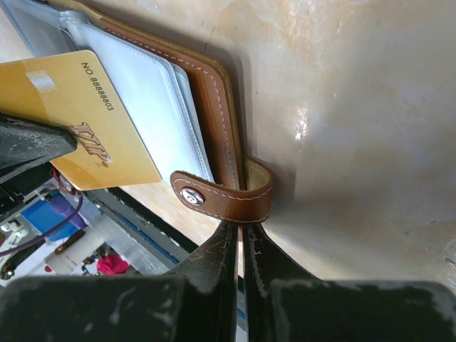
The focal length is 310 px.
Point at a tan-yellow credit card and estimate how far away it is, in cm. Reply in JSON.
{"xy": [53, 90], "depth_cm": 13.4}
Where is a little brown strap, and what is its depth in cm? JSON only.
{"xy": [234, 206], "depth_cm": 11.0}
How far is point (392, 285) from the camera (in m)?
0.03
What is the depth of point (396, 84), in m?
0.06
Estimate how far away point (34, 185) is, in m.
0.47
